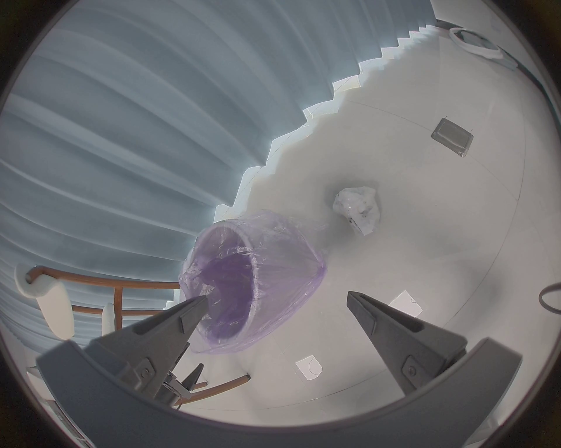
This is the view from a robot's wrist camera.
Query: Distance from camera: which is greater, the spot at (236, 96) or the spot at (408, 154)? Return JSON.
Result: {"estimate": "spot at (236, 96)"}
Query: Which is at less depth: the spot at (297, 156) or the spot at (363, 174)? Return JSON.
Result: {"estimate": "spot at (363, 174)"}
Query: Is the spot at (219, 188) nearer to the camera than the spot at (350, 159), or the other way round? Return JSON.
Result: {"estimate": "spot at (350, 159)"}
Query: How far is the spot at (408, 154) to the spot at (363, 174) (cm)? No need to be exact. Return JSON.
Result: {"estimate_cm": 15}
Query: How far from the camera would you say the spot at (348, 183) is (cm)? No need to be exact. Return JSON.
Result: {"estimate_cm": 40}
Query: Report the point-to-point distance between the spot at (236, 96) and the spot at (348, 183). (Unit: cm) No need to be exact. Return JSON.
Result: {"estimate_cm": 45}
